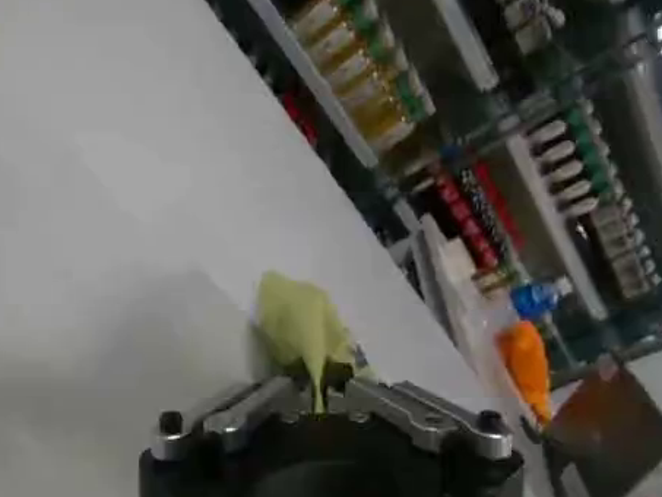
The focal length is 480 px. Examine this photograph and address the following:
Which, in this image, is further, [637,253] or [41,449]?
[637,253]

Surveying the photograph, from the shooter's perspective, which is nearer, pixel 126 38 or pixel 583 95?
pixel 126 38

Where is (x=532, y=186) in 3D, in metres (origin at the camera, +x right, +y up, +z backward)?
(0.580, 0.180, -1.455)

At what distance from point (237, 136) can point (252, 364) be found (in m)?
0.206

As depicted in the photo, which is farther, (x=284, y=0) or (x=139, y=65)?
(x=284, y=0)

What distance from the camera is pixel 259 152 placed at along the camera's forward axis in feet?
1.357

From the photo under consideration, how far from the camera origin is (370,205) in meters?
1.322

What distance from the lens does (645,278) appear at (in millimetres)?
1700

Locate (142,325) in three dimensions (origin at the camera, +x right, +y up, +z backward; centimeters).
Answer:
(-8.0, -3.3, -19.7)

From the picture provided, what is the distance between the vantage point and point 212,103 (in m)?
0.375

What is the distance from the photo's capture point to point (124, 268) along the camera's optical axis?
20.3 cm

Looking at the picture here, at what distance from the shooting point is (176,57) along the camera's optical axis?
356mm

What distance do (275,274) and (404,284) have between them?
34.9cm

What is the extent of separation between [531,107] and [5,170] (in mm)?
1187

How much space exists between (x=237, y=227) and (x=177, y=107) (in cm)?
9.2

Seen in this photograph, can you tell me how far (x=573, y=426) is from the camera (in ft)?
3.377

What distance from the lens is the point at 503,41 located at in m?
1.273
